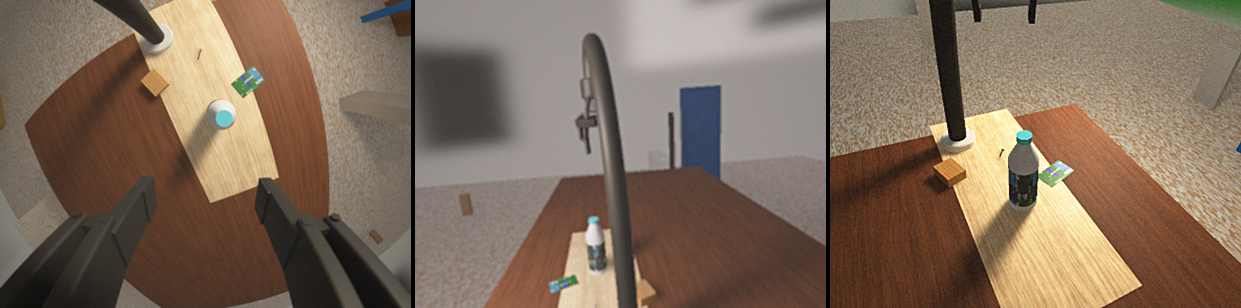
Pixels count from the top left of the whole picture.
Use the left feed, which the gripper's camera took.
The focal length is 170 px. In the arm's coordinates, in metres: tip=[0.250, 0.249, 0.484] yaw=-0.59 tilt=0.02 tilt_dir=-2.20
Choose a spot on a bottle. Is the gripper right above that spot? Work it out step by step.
Bottle: pixel (221, 115)
Where the gripper would land: (207, 118)
Offset right in the image ≈ 0.025 m
Offset up in the image ≈ 0.027 m
Image right, in the arm's axes = (cos(yaw), sin(yaw)) = (cos(-0.59), sin(-0.59)) = (0.831, -0.556)
Image up, in the arm's axes = (-sin(yaw), cos(yaw)) = (0.556, 0.831)
Move = offset right × image right + offset up × image up = 0.025 × (0.831, -0.556) + 0.027 × (0.556, 0.831) = (0.036, 0.009) m
New position = tip + move = (0.250, 0.249) + (0.036, 0.009) = (0.286, 0.258) m
Length of the move = √(0.036² + 0.009²) = 0.037 m
Lined up (within 0.02 m)? 0.037 ≥ 0.02, so no
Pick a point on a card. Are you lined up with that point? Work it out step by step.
Card: pixel (247, 81)
Where the gripper would land: (207, 118)
Offset right in the image ≈ 0.111 m
Offset up in the image ≈ 0.108 m
Image right, in the arm's axes = (cos(yaw), sin(yaw)) = (cos(-0.59), sin(-0.59)) = (0.831, -0.556)
Image up, in the arm's axes = (-sin(yaw), cos(yaw)) = (0.556, 0.831)
Move = offset right × image right + offset up × image up = 0.111 × (0.831, -0.556) + 0.108 × (0.556, 0.831) = (0.152, 0.028) m
New position = tip + move = (0.250, 0.249) + (0.152, 0.028) = (0.402, 0.277) m
Length of the move = √(0.152² + 0.028²) = 0.155 m
Lined up (within 0.02 m)? 0.155 ≥ 0.02, so no
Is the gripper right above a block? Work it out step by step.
Block: pixel (155, 82)
Where the gripper would land: (207, 118)
Offset right in the image ≈ -0.138 m
Offset up in the image ≈ 0.102 m
Image right, in the arm's axes = (cos(yaw), sin(yaw)) = (cos(-0.59), sin(-0.59)) = (0.831, -0.556)
Image up, in the arm's axes = (-sin(yaw), cos(yaw)) = (0.556, 0.831)
Move = offset right × image right + offset up × image up = -0.138 × (0.831, -0.556) + 0.102 × (0.556, 0.831) = (-0.058, 0.161) m
New position = tip + move = (0.250, 0.249) + (-0.058, 0.161) = (0.192, 0.410) m
Length of the move = √((-0.058)² + 0.161²) = 0.171 m
Lined up (within 0.02 m)? 0.171 ≥ 0.02, so no
